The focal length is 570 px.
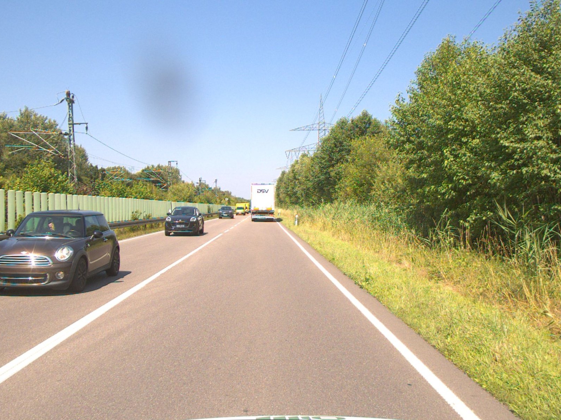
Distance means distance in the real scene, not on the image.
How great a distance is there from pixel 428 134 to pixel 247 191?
134 feet

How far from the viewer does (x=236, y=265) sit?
15215 mm

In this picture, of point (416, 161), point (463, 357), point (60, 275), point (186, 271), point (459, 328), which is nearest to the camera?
point (463, 357)

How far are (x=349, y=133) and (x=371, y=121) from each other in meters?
2.12

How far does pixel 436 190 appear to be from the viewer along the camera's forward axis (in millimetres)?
21634

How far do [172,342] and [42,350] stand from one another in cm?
139

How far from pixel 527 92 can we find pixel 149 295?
9.12 meters

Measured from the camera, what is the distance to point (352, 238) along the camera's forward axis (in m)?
26.0

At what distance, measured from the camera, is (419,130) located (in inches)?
894

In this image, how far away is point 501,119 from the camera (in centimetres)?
1456

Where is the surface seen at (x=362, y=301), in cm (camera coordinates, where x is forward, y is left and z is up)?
(946, -136, -145)

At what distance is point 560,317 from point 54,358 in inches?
250

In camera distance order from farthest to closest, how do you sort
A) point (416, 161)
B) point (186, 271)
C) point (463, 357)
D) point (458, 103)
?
point (416, 161)
point (458, 103)
point (186, 271)
point (463, 357)

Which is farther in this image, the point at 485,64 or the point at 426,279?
the point at 485,64

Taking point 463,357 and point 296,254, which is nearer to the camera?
point 463,357

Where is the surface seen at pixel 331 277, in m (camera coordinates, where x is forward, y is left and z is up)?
(12.76, -1.14, -1.44)

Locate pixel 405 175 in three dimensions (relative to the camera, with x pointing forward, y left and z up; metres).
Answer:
(24.98, -5.48, 1.47)

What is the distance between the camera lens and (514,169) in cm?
1411

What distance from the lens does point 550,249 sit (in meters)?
8.63

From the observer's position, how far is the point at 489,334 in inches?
258

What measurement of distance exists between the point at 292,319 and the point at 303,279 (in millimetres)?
4339

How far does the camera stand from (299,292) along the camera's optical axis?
1044cm

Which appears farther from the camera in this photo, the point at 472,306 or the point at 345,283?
the point at 345,283
